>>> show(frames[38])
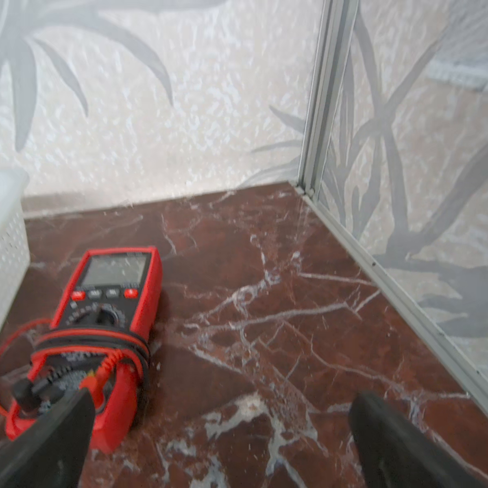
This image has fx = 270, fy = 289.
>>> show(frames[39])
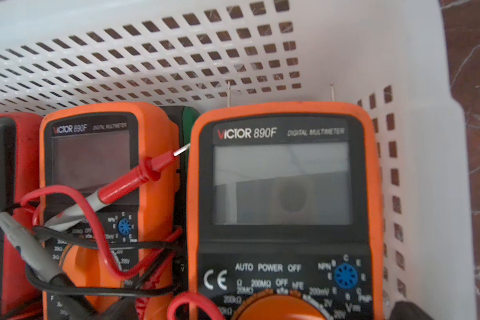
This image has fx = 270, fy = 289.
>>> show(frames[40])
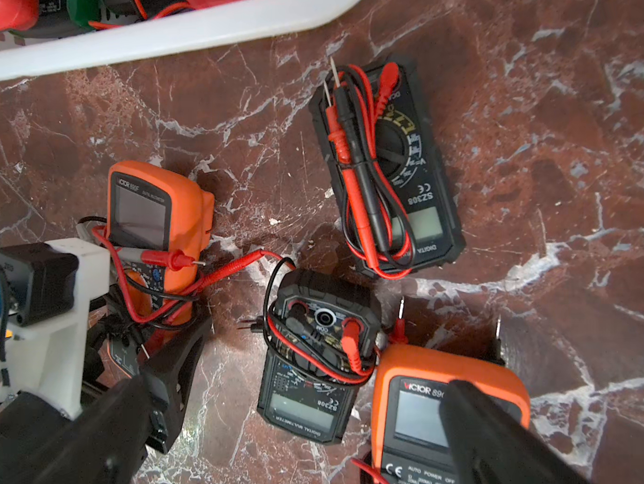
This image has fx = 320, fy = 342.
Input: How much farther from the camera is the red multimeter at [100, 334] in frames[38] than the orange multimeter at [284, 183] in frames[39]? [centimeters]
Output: 9.2
